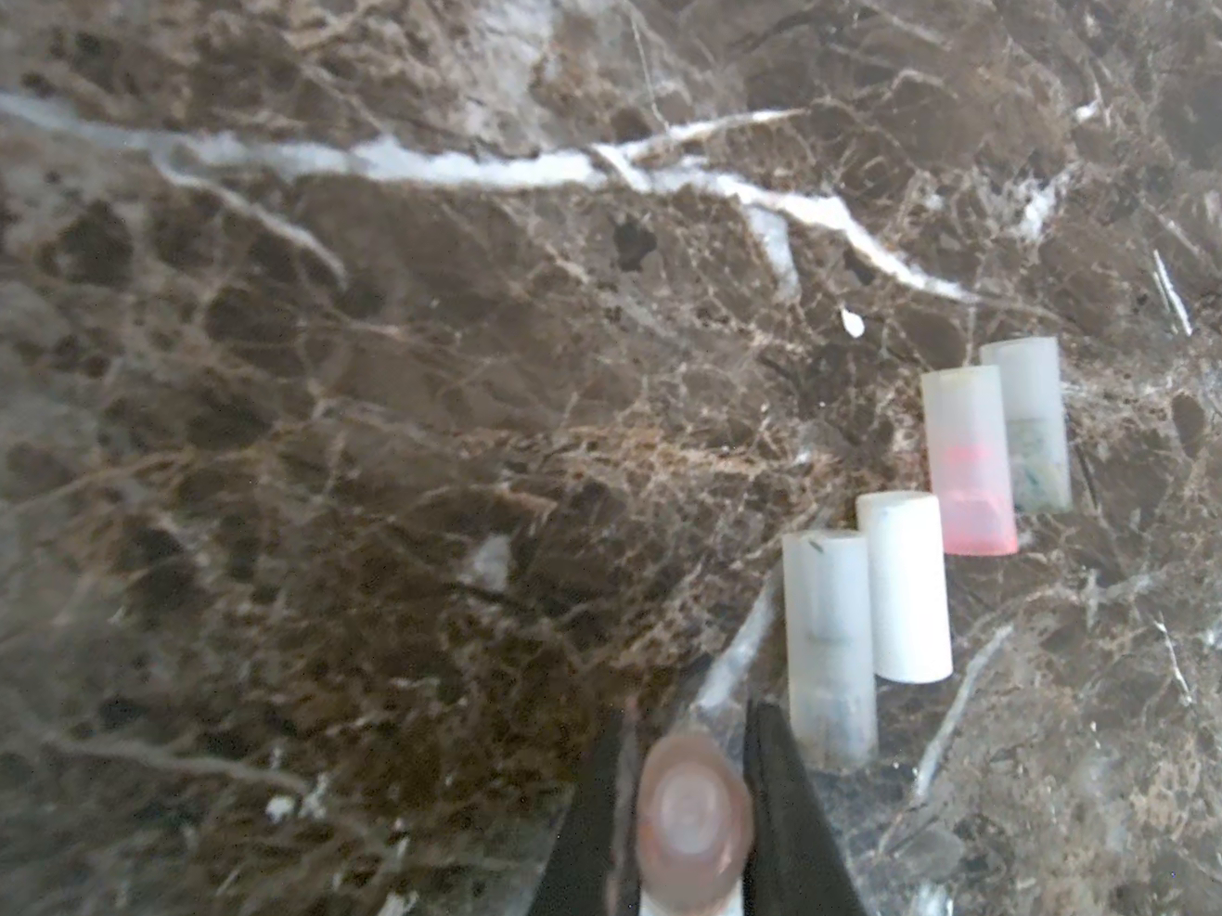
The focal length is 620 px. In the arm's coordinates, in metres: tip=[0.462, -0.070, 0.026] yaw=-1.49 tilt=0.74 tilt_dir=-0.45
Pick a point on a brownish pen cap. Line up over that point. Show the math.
Brownish pen cap: at (695, 824)
Spot straight below the gripper: (661, 716)
Gap right in the picture ≈ -0.008 m (as if seen from straight overhead; perspective puts the point's pixel right of the landing spot)
Gap up in the picture ≈ -0.001 m
Picture right, in the arm's axes = (cos(yaw), sin(yaw)) = (cos(-1.49), sin(-1.49)) = (0.081, -0.997)
Picture up, in the arm's axes = (-sin(yaw), cos(yaw)) = (0.997, 0.081)
Move = gap right × picture right + gap up × picture up = -0.008 × (0.081, -0.997) + (-0.001) × (0.997, 0.081) = (-0.002, 0.008) m
Goal = tip + move = (0.462, -0.070) + (-0.002, 0.008) = (0.460, -0.062) m
Distance to move = √((-0.002)² + 0.008²) = 0.008 m
Lined up to begin with (within 0.02 m)? 0.008 < 0.02, so yes
